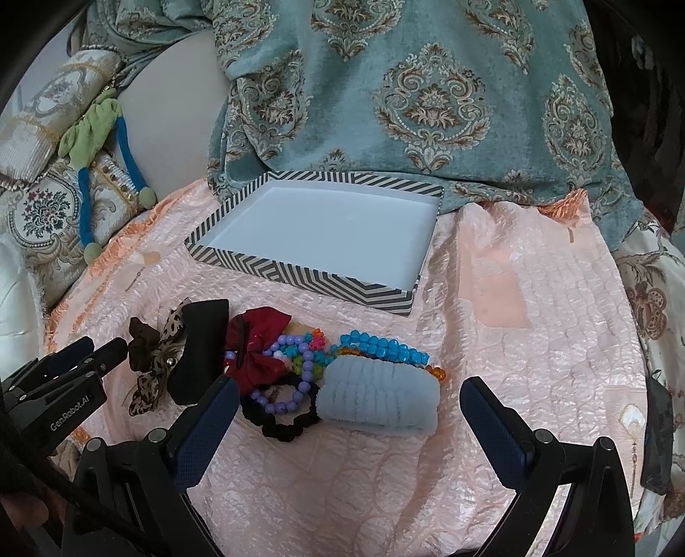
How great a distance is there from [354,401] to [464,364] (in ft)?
0.298

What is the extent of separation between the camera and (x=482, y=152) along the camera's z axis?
35.7 cm

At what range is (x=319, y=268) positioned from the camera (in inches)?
12.04

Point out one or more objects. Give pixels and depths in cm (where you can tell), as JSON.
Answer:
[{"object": "blue scrunchie", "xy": [381, 399], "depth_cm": 16.0}, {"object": "box", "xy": [300, 274], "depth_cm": 26.5}, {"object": "black hair tie", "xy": [283, 422]}]

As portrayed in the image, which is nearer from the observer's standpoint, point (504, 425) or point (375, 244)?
point (504, 425)

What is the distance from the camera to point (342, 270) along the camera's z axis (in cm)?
30.1

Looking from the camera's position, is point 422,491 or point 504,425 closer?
point 504,425

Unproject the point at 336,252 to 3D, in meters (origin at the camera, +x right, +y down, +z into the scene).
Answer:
(-0.010, -0.064, 0.323)

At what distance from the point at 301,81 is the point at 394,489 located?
581 millimetres

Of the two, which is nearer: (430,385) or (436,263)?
(430,385)

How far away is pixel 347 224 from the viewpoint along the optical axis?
1.179ft

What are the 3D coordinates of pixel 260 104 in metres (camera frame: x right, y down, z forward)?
(-0.168, -0.395, 0.394)

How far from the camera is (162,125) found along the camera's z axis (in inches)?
18.87

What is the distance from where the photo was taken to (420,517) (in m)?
0.124

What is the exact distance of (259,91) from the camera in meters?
0.375

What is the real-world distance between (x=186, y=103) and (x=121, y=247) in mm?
397

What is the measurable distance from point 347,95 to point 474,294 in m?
0.409

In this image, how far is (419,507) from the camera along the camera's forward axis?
5.13 inches
